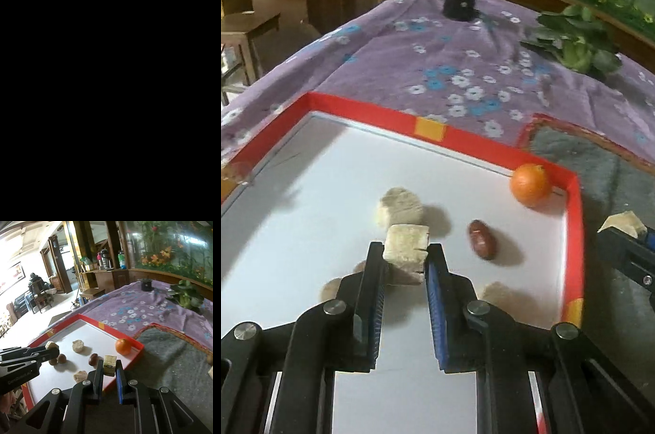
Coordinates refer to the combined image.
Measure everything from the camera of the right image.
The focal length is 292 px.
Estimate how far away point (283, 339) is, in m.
0.07
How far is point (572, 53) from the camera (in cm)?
38.7
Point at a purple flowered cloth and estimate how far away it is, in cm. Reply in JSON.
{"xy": [454, 63], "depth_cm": 37.0}
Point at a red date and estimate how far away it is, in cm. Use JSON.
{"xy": [481, 238], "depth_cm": 18.6}
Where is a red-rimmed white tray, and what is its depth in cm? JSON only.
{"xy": [445, 130], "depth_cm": 24.2}
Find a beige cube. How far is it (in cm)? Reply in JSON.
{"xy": [407, 243], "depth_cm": 11.0}
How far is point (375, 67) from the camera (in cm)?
34.6
